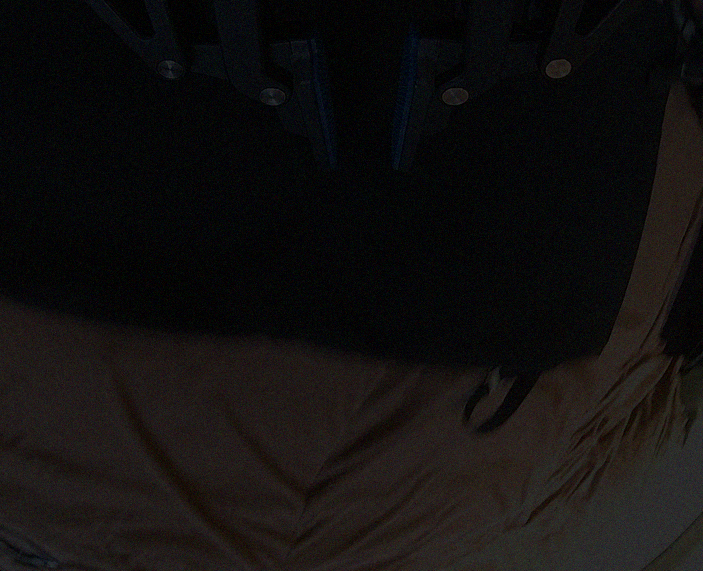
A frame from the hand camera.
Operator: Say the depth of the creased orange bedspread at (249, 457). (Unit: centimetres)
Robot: 19.2 cm
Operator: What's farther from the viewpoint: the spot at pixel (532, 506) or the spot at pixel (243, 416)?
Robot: The spot at pixel (532, 506)
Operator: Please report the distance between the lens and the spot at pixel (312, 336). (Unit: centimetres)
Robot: 14.3 cm
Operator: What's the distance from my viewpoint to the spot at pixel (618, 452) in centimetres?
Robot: 41.9 cm
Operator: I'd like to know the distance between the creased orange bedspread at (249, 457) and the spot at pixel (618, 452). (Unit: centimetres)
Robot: 58.7 cm
